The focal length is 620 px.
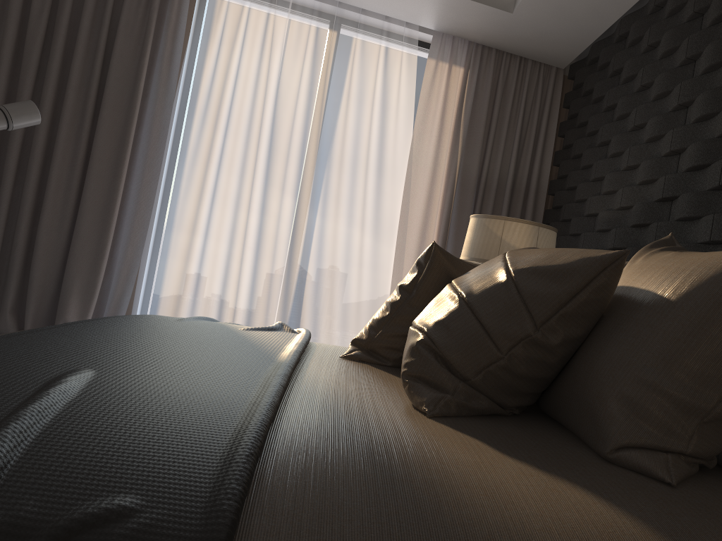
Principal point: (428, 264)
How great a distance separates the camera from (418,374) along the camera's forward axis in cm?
130

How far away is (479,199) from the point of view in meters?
4.12

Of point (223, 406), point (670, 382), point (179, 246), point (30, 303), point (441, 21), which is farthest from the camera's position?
point (441, 21)

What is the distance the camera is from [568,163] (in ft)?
12.8

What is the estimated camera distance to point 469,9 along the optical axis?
3.65 metres

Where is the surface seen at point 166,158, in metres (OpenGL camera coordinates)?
(-1.54, 0.62, -3.62)

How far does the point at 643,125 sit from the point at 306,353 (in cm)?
202

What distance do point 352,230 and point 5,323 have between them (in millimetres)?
1945

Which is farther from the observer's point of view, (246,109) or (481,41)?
(481,41)

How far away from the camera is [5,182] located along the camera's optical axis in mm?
3290

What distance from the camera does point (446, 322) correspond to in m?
1.34

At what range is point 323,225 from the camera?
3900mm

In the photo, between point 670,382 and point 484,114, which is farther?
point 484,114

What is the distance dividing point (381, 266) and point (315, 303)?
478mm

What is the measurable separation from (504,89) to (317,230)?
1599 mm

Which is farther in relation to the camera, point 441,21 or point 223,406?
point 441,21

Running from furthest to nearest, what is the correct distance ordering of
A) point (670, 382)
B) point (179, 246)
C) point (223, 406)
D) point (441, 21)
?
point (441, 21) > point (179, 246) > point (670, 382) > point (223, 406)

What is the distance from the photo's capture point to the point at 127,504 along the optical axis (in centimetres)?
65

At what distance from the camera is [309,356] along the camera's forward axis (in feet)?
5.73

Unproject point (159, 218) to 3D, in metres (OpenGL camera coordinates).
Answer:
(-1.58, 0.27, -3.63)

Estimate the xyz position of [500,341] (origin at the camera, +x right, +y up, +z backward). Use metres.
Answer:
(0.15, -0.16, -1.29)

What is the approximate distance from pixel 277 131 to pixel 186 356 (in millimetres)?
2684

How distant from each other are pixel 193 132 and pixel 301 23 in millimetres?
936
